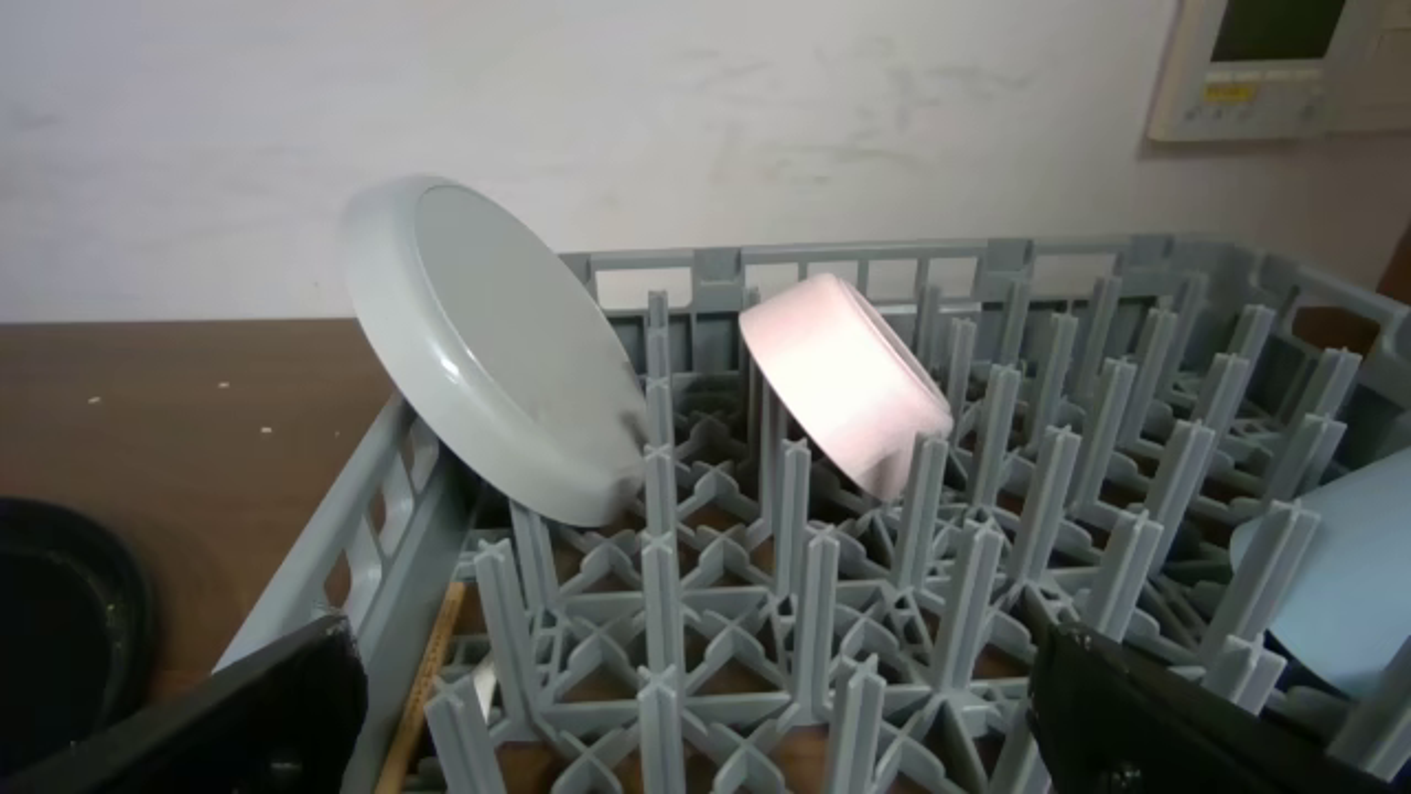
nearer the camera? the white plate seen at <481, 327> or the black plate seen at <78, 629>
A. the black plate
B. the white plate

B. the white plate

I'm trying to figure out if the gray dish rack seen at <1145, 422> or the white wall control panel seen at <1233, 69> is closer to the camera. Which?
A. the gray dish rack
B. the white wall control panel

A. the gray dish rack

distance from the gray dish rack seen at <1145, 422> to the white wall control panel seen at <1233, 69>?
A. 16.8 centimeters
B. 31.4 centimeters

B. 31.4 centimeters

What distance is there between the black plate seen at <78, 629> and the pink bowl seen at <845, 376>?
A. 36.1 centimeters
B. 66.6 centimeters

A. 36.1 centimeters

